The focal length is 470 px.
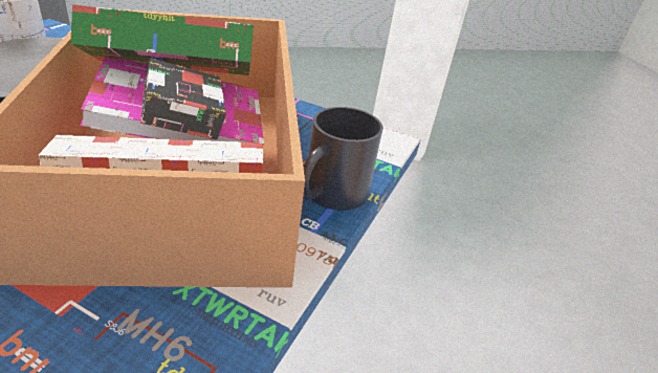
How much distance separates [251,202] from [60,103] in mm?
292

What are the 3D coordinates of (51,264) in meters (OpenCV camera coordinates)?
(-0.230, 0.065, 0.372)

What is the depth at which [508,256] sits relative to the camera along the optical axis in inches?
73.12

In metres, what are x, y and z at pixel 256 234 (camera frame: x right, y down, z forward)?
(-0.060, 0.039, 0.378)

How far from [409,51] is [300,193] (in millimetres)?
1843

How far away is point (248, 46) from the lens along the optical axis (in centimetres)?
48.7

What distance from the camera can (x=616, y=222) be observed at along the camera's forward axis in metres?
2.123

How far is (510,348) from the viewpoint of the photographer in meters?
1.513

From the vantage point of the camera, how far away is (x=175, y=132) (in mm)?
451

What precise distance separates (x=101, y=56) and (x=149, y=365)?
0.354 metres

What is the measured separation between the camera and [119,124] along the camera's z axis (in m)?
0.434

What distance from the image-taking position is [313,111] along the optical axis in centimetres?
69.7

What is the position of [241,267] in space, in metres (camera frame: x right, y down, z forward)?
(-0.076, 0.070, 0.399)

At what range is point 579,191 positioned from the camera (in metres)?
2.289

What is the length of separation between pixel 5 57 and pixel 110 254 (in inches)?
21.21

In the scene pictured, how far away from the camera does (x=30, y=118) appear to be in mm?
427

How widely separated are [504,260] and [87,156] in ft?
5.677
